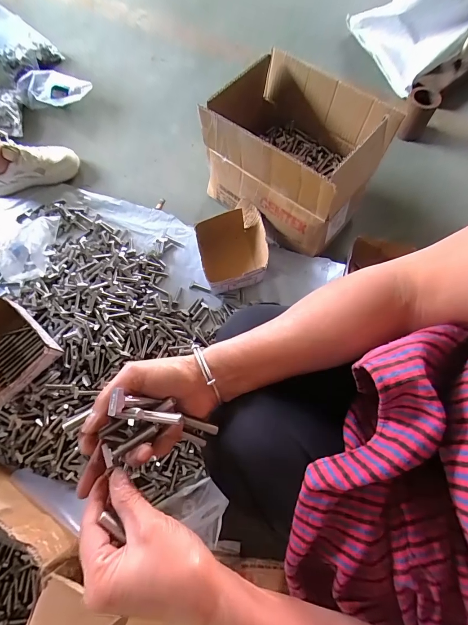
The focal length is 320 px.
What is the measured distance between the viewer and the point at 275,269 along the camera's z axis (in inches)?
31.00

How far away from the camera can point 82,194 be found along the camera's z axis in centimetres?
90.3

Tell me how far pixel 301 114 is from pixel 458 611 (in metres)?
0.929

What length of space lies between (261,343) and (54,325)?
0.565 meters

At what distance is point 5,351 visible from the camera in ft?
2.039

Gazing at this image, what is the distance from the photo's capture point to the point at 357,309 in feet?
0.971

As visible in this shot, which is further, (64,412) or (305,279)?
(305,279)

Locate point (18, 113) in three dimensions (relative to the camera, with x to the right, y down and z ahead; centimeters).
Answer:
(-65.4, -60.4, 96.3)

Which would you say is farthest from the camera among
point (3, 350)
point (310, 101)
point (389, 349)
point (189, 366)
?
point (310, 101)

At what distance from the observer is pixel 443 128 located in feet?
3.036

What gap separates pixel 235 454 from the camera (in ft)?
0.901

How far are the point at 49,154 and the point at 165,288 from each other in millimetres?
506

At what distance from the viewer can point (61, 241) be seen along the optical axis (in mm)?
836

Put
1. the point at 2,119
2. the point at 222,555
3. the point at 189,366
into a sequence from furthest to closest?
the point at 2,119 → the point at 222,555 → the point at 189,366

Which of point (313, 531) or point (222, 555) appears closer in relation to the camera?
point (313, 531)

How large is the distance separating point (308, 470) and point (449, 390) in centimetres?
13.7

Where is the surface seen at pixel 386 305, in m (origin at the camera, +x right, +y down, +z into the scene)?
(0.143, -0.006, 0.297)

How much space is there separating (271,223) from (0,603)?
2.933 feet

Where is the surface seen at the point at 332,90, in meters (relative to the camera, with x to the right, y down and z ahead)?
(0.225, -0.506, 0.723)

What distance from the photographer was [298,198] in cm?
64.4

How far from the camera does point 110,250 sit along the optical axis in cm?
82.8

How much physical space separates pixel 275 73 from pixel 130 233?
0.506 metres

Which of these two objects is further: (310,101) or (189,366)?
(310,101)
